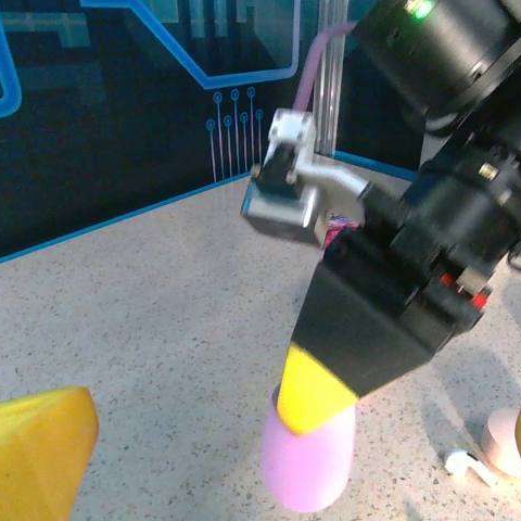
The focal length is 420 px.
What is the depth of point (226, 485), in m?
0.261
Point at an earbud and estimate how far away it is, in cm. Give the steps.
Location: (459, 460)
Edge pixels: (445, 458), (490, 472)
Size in pixels = sqrt((490 - 445)^2 + (472 - 458)^2) = 47 px
True size ≈ 2.8 cm
Depth = focal length * true size / size in pixels = 420 * 2.8 / 47 = 25.0 cm
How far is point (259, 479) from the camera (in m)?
0.265
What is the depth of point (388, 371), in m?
0.161
